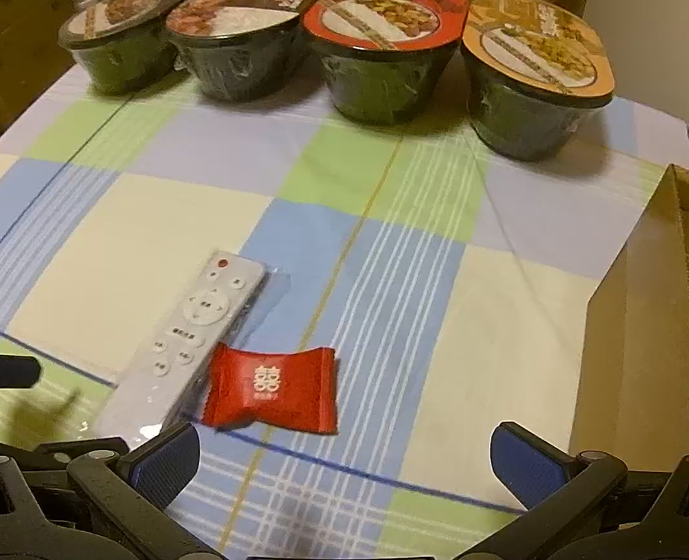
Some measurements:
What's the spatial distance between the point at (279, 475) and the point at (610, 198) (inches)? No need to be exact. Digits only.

13

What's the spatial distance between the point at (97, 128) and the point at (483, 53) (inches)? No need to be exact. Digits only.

14

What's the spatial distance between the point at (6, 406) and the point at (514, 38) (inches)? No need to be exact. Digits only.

19

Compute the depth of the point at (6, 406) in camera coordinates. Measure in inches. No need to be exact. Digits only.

10

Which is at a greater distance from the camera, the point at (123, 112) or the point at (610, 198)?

point at (123, 112)

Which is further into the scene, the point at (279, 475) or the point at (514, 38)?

point at (514, 38)

